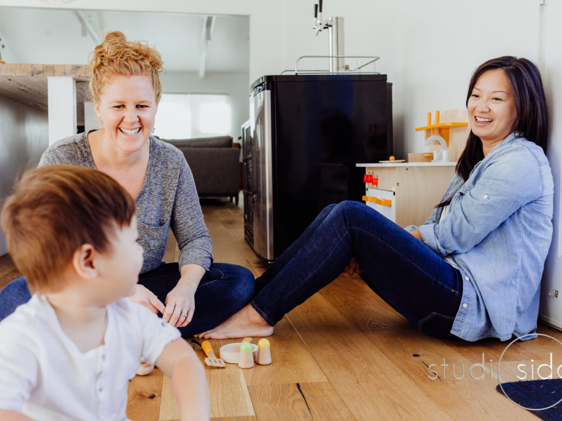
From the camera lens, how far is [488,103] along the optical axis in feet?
5.29

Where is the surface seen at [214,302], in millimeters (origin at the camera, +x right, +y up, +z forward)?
(-190, -266, 1572)

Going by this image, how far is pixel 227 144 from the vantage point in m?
6.21

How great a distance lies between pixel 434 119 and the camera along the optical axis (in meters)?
2.59

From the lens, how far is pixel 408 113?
115 inches

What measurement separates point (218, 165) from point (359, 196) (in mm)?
3510

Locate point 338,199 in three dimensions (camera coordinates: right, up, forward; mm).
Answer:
(276, 54, 2645)

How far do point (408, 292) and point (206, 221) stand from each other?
10.6 ft

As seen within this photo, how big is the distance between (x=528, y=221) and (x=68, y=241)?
126 cm

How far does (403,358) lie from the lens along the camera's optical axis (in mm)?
1437

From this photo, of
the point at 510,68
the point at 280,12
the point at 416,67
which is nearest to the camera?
the point at 510,68

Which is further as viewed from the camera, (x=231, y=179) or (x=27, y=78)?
(x=231, y=179)

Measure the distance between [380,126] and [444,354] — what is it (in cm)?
142

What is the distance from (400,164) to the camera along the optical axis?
2.09 metres

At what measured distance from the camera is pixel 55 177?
64 cm

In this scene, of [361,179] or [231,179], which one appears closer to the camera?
[361,179]

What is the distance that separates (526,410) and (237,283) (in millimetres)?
815

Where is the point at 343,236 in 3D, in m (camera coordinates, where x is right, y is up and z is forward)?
(0.17, -0.07, 1.50)

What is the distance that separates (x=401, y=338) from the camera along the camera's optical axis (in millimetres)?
1604

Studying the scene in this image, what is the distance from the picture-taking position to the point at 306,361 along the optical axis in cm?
143

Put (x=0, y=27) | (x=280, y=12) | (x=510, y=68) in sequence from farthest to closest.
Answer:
(x=0, y=27) > (x=280, y=12) > (x=510, y=68)

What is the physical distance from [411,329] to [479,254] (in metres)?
0.34
